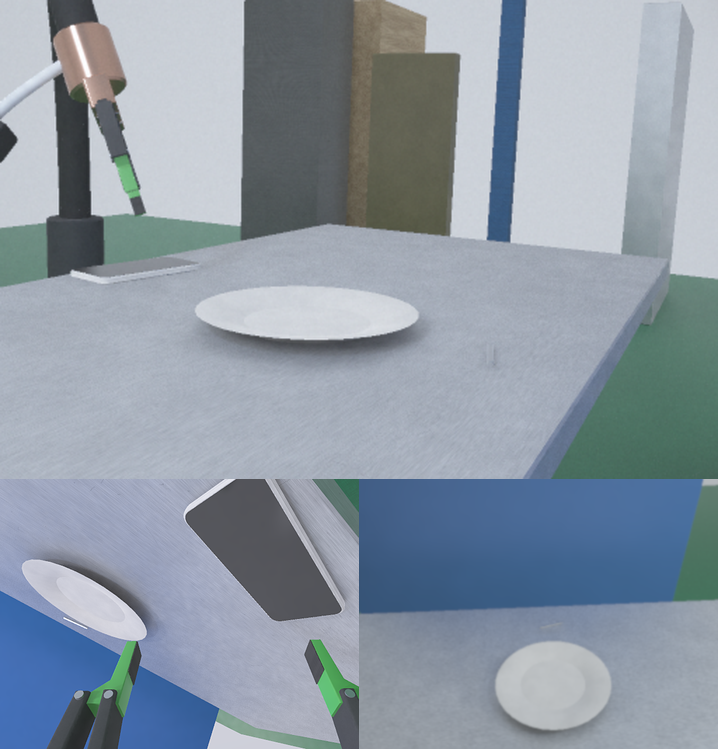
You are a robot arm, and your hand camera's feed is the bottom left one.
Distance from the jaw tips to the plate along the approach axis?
21.2 cm.

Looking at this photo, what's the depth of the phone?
17.7 cm.

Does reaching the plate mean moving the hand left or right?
Left.

